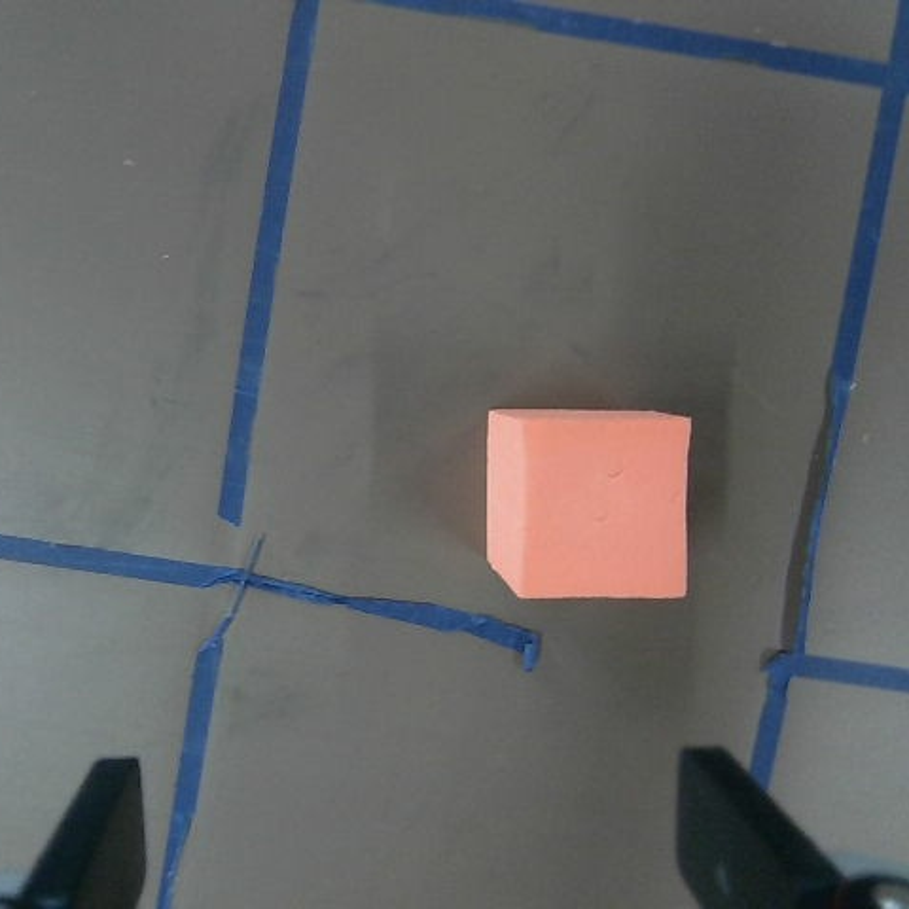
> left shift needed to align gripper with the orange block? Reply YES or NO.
NO.
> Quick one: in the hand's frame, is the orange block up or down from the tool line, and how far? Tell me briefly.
Just 34 mm up.
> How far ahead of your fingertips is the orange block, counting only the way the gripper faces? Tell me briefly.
Close to 143 mm.
